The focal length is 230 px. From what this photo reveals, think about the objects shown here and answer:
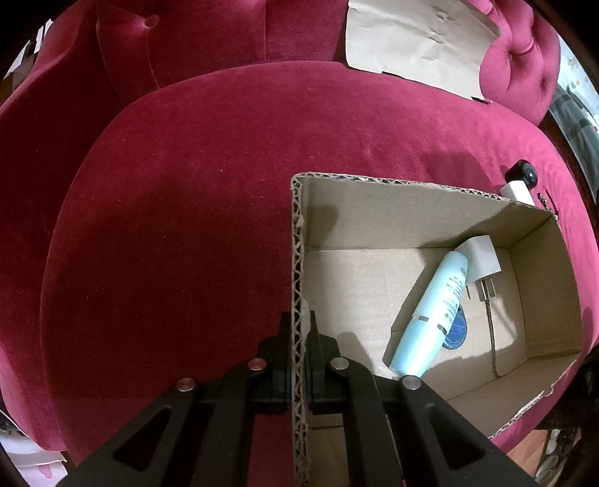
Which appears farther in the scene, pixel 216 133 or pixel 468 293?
pixel 216 133

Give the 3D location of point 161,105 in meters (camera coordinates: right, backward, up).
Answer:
(-0.183, -0.215, 0.202)

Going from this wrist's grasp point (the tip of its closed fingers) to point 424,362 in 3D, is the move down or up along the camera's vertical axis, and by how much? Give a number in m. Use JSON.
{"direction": "down", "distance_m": 0.023}

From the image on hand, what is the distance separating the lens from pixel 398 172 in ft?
0.57

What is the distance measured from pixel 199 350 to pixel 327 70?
35.0 centimetres

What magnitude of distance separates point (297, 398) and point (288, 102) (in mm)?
252

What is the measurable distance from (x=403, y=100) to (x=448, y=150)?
0.09 metres

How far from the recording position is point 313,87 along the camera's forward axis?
0.22 m

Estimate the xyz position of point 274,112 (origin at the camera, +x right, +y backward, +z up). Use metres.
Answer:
(-0.025, -0.197, 0.146)

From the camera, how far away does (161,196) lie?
161 millimetres

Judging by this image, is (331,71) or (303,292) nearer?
(303,292)

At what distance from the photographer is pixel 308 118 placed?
0.19m

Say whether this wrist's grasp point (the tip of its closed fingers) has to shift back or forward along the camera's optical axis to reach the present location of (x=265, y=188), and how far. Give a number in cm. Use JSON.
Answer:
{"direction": "forward", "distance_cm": 3.3}

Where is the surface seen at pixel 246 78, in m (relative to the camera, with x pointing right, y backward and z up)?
(-0.071, -0.230, 0.238)

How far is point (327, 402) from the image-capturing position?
0.06 metres

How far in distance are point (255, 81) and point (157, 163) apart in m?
0.16

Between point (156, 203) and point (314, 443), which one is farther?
point (156, 203)

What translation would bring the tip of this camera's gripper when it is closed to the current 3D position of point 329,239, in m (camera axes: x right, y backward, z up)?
(0.018, -0.004, 0.046)

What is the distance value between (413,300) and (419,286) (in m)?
0.01

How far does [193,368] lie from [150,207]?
0.423 ft

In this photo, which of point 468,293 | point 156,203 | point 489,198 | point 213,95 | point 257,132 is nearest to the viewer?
point 489,198

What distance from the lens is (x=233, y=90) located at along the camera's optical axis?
216mm

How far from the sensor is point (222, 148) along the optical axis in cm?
17.9

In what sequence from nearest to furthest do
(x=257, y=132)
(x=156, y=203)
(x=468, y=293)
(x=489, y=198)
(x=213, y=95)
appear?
(x=489, y=198)
(x=468, y=293)
(x=156, y=203)
(x=257, y=132)
(x=213, y=95)

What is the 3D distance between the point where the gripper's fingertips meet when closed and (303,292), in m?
0.02

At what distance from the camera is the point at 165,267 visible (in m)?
0.14

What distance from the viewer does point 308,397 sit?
0.06 metres
